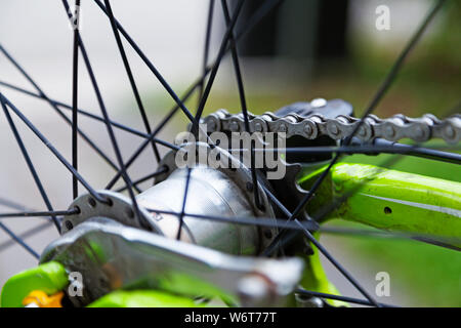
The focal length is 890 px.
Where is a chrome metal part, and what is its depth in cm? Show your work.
Position in the image: (168, 267)
Edge pixels: (47, 248), (297, 283)
Apparent span = sqrt((297 - 47)^2 + (283 - 248)^2) = 252 px
Physical span: about 10.5 cm
Distance from the camera = focal length * physical span / apparent span = 890 * 10.5 / 252 = 37.1 cm
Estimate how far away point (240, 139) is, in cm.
50.3
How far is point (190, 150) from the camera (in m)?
0.479
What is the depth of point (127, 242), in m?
0.388
